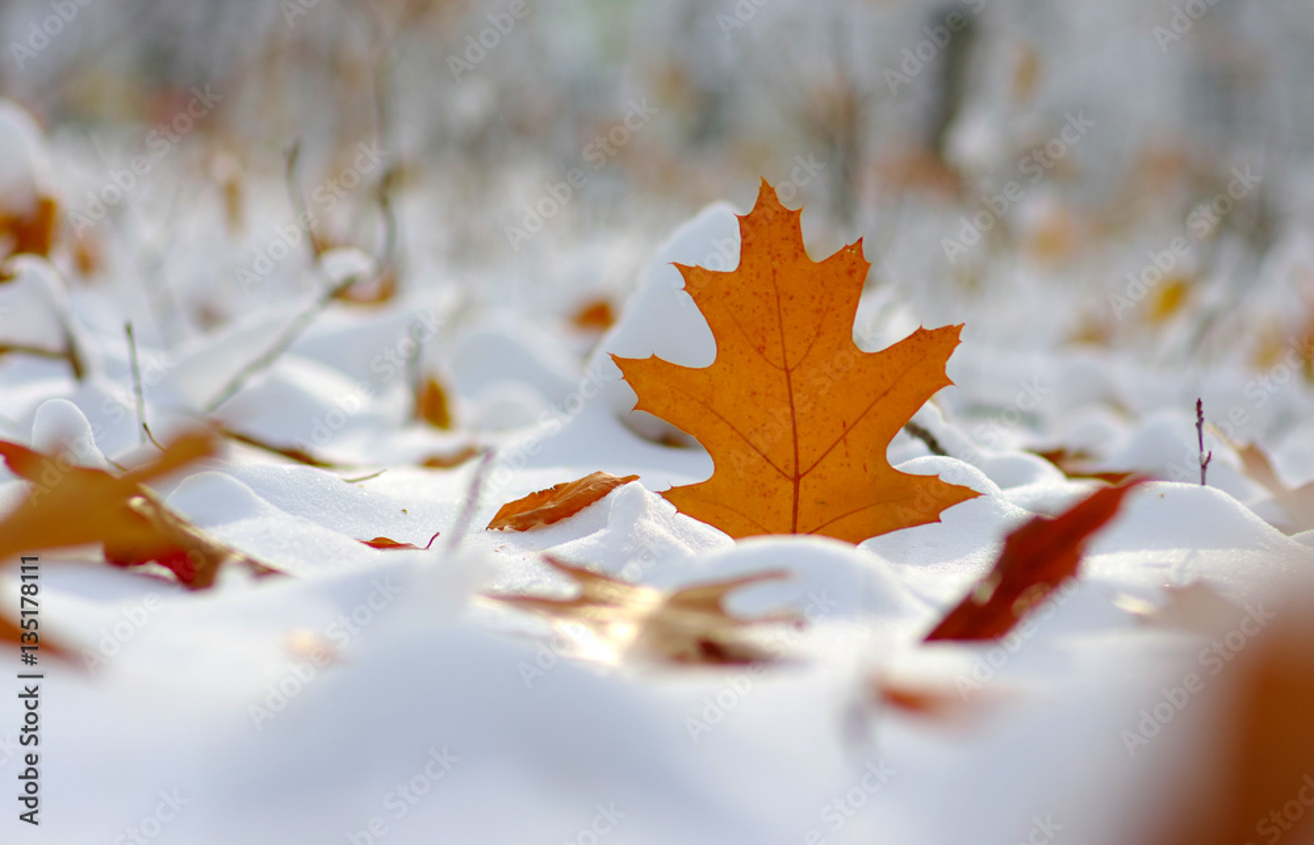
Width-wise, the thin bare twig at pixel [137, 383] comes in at 3 mm.
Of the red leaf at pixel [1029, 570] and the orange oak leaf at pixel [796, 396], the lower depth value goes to the red leaf.
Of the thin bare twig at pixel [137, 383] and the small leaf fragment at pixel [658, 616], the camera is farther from the thin bare twig.
